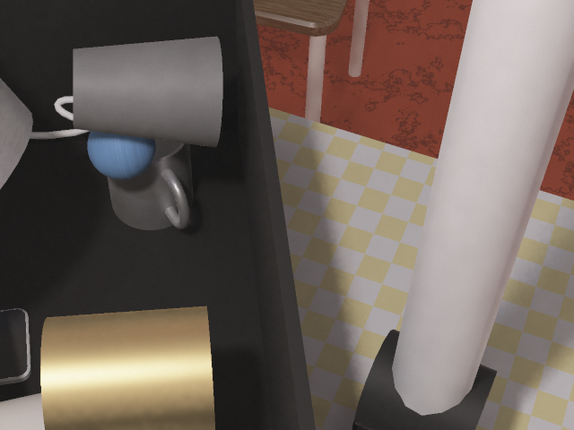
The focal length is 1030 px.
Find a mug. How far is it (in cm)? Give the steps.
Position in the image: (128, 371)
Edge pixels: (40, 376), (211, 367)
Apparent span = √((211 − 40)² + (376 − 367)²) = 171 px
True span ≈ 10.9 cm
Distance = focal length × true span ÷ apparent span = 1030 × 10.9 ÷ 171 = 65.7 cm
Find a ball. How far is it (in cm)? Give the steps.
Position in the image: (120, 154)
Edge pixels: (87, 153), (151, 161)
Apparent span = √((151 − 87)² + (161 − 153)²) = 64 px
True span ≈ 5.2 cm
Distance = focal length × true span ÷ apparent span = 1030 × 5.2 ÷ 64 = 83.7 cm
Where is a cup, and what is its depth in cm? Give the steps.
Position in the image: (151, 90)
Edge pixels: (73, 91), (221, 91)
Apparent span = 221 − 73 = 148 px
True span ≈ 11.3 cm
Distance = focal length × true span ÷ apparent span = 1030 × 11.3 ÷ 148 = 78.6 cm
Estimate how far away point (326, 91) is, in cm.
223.8
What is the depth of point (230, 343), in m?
0.887
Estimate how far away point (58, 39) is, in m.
0.928
